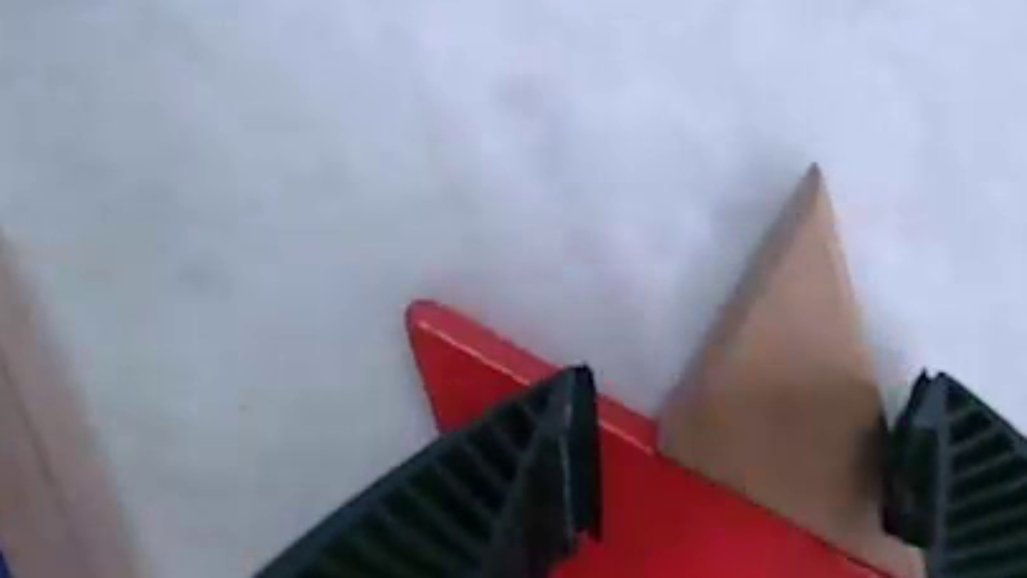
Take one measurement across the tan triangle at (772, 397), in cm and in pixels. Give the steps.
True size ≈ 2.5 cm
Edge pixels: (657, 423), (878, 374)
Size in the image = sqrt((878 - 657)^2 + (423 - 374)^2) = 226 px
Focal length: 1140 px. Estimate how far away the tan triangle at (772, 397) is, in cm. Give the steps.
Depth = focal length * true size / size in the image = 1140 * 2.5 / 226 = 12.6 cm
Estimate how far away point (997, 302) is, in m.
0.12
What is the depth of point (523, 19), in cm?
11.9
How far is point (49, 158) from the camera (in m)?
0.13
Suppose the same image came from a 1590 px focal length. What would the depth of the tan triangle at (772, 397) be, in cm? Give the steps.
Depth = focal length * true size / size in the image = 1590 * 2.5 / 226 = 17.6 cm
